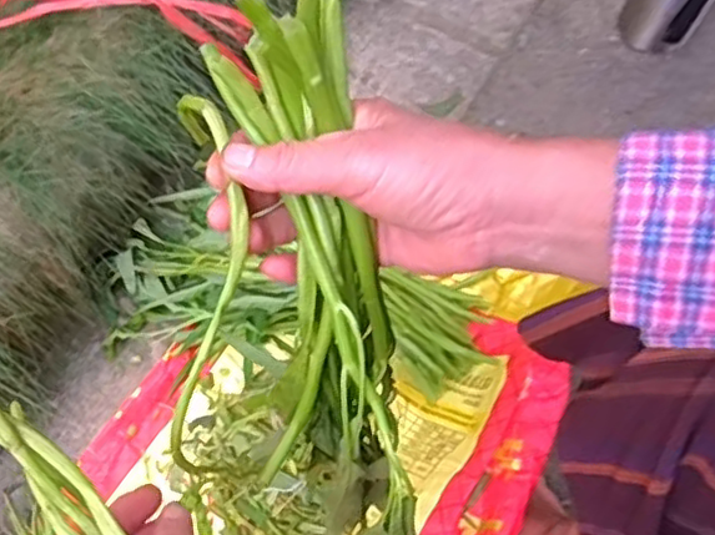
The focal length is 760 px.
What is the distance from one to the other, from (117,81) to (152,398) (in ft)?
1.062

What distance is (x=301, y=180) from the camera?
1.112ft

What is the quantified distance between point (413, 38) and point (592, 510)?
2.036 feet

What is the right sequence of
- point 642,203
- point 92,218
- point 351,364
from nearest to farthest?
point 642,203, point 351,364, point 92,218

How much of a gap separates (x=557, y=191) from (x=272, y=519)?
498 millimetres

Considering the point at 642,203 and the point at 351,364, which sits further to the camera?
the point at 351,364

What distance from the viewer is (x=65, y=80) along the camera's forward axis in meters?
0.735

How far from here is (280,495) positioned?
714mm

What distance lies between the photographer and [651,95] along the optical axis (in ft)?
3.160

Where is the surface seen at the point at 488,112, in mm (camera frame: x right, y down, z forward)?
(143, -174, 947)

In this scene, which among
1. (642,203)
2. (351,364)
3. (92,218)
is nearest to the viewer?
(642,203)

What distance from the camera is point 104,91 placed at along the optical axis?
2.392 ft

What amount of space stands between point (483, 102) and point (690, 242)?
0.664 m

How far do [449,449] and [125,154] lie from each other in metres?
0.432

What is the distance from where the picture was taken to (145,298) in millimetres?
808

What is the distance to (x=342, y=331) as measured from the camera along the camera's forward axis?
0.371m

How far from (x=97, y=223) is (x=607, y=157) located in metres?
0.546

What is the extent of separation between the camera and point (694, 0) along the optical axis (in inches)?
32.13

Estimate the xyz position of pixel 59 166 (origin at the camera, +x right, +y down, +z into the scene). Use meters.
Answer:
(-0.289, -0.099, 0.710)

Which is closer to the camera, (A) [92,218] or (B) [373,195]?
(B) [373,195]

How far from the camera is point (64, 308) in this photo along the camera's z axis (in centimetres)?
72.8

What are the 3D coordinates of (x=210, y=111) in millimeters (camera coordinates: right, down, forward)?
(-70, -72, 358)

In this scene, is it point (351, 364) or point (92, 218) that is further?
point (92, 218)
